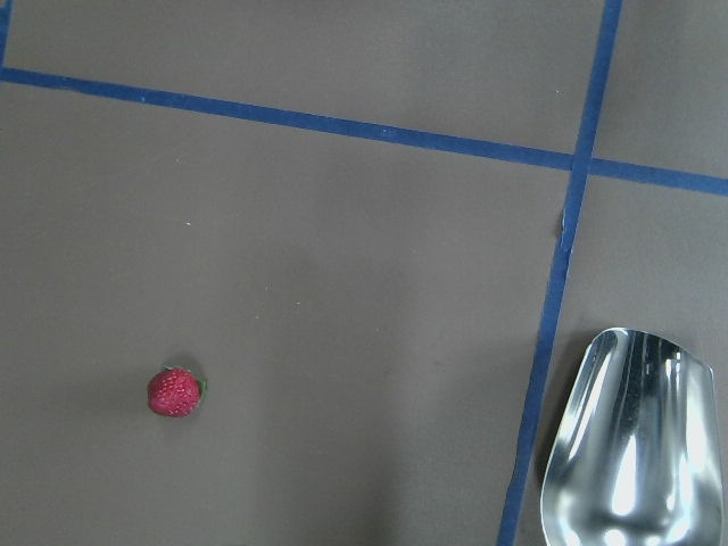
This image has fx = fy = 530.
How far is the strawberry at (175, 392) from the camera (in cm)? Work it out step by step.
True size: about 3.2 cm
Opposite edges: (150, 380), (197, 404)
Size in the image = sqrt((197 - 150)^2 + (404 - 380)^2) = 53 px
Distance = focal length * true size / size in the image = 530 * 3.2 / 53 = 32.0 cm
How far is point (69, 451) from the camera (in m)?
0.36
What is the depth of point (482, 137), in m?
0.32
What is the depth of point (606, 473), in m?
0.30
